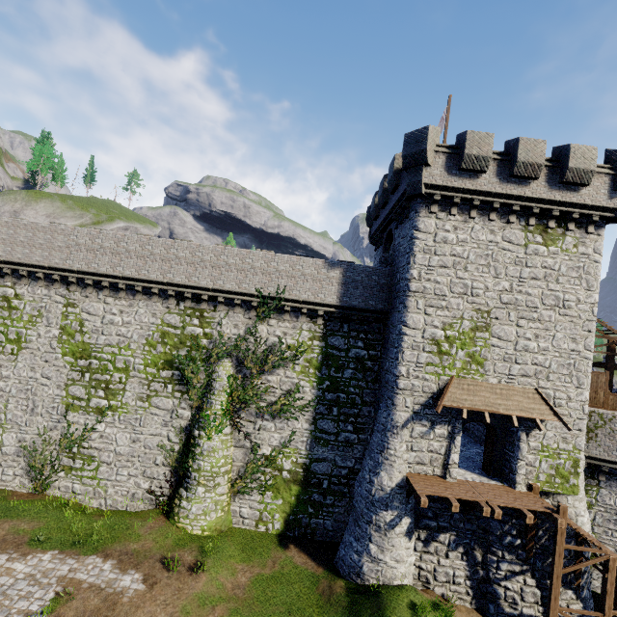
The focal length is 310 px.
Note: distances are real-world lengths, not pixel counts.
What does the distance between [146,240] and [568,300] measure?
76.4ft

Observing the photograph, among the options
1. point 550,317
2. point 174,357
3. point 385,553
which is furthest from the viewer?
point 174,357

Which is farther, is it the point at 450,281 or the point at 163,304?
the point at 163,304

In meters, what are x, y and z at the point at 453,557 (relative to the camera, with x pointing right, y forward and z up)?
(7.15, 15.21, -12.29)

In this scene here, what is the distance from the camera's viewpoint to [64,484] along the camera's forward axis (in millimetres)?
18250

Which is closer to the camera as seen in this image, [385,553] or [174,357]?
[385,553]

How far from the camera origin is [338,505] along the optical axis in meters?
18.2

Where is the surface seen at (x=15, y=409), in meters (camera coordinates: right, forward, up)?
(-17.49, 18.44, -6.02)

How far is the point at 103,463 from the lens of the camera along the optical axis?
60.0 ft

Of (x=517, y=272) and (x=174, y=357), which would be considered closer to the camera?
(x=517, y=272)

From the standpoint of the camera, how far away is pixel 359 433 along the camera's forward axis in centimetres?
1834

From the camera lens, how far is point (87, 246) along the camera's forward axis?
1834cm

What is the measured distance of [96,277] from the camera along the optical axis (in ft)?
60.4

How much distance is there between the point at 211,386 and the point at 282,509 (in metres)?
8.40

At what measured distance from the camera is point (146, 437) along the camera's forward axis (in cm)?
1836

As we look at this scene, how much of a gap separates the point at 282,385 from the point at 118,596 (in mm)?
11240

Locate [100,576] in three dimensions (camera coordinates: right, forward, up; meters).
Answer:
(-9.09, 13.49, -11.70)

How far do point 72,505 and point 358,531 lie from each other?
635 inches

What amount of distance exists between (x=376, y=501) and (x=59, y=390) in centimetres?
1909

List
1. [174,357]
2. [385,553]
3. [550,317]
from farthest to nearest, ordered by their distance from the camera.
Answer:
1. [174,357]
2. [550,317]
3. [385,553]

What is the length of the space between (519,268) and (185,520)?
22.2 meters

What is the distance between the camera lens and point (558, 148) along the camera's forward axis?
15.7 metres

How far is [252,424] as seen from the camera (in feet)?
60.3
